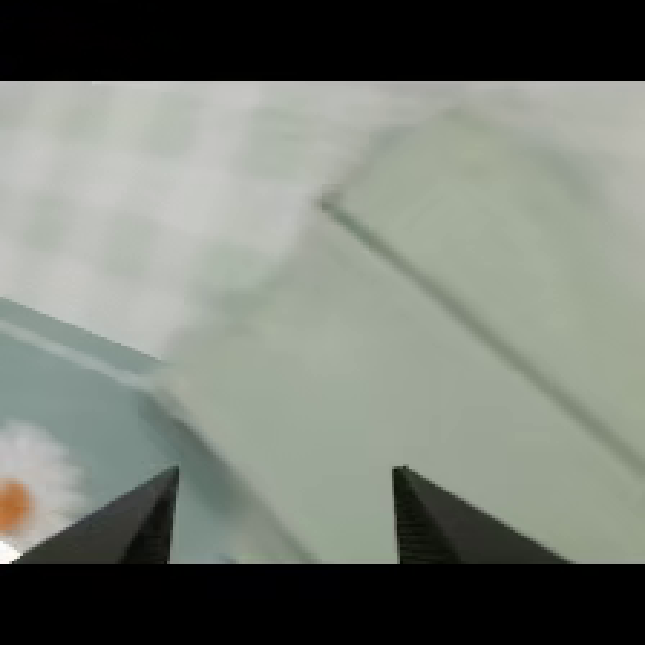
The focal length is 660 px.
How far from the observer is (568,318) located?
28.4 cm

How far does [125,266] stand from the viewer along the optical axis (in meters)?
0.413

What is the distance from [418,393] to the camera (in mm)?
316

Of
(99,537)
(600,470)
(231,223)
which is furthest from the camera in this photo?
(231,223)

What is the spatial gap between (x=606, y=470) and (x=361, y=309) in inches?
5.20

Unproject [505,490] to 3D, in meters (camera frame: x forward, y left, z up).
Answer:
(0.294, -0.101, -0.059)

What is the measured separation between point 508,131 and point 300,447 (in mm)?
182

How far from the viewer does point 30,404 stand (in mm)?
443

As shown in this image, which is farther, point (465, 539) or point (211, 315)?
point (211, 315)

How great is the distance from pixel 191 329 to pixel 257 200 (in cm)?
8.4

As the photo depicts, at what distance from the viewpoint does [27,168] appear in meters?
0.465

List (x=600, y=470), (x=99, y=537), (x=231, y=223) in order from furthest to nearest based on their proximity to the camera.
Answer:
(x=231, y=223) → (x=600, y=470) → (x=99, y=537)

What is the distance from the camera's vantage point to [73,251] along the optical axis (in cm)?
43.6

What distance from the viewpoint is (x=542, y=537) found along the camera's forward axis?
11.26 inches

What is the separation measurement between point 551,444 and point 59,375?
304 mm

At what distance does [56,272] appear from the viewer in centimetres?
44.2

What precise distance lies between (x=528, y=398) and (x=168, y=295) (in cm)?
21.3

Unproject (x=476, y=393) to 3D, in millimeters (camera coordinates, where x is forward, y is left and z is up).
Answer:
(303, -90, -15)

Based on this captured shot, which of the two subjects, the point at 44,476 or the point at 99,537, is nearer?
the point at 99,537

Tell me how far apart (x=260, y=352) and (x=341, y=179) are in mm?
101

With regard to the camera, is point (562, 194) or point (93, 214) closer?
point (562, 194)

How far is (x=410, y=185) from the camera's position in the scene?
0.322m

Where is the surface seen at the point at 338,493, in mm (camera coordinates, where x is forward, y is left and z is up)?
(334, -30, -68)
